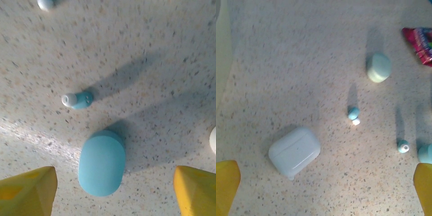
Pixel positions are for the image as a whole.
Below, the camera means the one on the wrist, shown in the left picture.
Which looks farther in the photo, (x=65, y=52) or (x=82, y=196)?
(x=82, y=196)

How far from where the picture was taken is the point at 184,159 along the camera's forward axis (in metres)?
0.17

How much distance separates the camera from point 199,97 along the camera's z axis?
163 millimetres

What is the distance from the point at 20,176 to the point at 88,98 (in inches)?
3.57

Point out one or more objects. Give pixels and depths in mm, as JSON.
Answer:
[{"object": "earbud there", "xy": [75, 99], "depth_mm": 151}]

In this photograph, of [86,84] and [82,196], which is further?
[82,196]

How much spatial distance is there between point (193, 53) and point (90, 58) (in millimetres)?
94

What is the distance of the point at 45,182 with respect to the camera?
80 mm

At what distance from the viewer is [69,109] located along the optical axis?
172 mm

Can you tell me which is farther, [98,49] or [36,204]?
[98,49]

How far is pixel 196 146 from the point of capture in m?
0.17

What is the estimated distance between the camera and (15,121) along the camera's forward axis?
177 mm

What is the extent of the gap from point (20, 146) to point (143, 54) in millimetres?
153

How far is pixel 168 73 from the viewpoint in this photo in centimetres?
16.1

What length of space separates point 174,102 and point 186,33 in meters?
0.06

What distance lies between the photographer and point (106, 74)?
16.4cm

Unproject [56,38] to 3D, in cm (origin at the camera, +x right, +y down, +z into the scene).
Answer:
(-4.7, -6.3, 16.1)

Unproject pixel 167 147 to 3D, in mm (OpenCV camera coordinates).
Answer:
(59, 40, 173)
